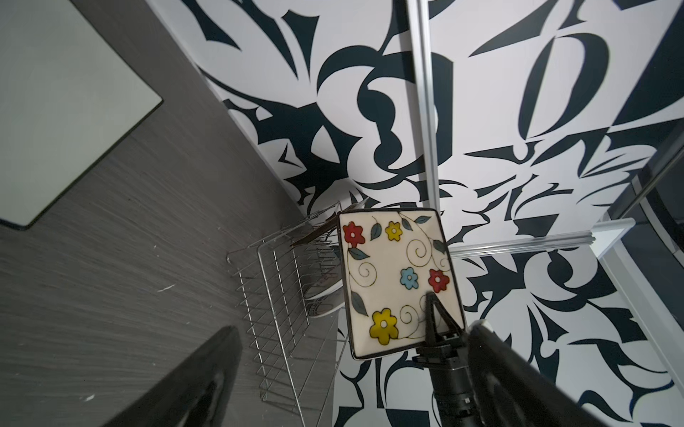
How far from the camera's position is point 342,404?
815 mm

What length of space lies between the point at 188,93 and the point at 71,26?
157 millimetres

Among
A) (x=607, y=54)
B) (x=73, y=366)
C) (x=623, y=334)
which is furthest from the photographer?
(x=623, y=334)

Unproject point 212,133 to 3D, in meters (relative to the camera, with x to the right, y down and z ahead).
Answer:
(-0.263, -0.126, 0.454)

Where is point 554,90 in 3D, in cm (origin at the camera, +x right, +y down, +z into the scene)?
(41.5, -21.7, 48.7)

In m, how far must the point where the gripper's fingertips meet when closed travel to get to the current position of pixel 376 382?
0.90

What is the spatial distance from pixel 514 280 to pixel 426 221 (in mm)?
642

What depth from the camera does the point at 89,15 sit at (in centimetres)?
29.2

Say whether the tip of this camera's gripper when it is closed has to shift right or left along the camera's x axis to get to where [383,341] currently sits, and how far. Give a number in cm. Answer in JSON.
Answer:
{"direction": "right", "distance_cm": 5.1}

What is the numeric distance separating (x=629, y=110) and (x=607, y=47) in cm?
18.0

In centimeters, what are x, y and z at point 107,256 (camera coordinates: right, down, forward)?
(-28.2, 5.6, 27.6)

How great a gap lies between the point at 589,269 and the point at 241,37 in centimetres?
119.3

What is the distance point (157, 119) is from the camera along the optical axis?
1.169 feet

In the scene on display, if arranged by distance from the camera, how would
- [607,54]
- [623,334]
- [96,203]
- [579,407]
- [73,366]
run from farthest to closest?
[623,334] → [607,54] → [96,203] → [73,366] → [579,407]

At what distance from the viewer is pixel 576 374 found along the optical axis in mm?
682

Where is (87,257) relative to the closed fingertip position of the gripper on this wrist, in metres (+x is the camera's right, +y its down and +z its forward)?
(-0.286, 0.003, 0.165)

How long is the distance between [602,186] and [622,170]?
0.189 ft

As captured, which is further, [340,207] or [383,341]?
[340,207]

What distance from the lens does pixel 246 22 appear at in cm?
42.0

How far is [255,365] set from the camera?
471 millimetres

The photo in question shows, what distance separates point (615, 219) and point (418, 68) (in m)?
1.06

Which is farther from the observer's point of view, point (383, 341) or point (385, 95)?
point (385, 95)

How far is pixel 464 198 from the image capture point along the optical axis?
0.75m

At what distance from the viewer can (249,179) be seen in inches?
21.25

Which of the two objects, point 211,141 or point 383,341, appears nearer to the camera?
point 383,341

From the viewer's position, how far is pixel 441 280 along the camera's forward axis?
43.0cm

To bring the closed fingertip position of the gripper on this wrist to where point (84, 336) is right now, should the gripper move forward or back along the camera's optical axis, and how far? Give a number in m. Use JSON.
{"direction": "forward", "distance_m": 0.155}
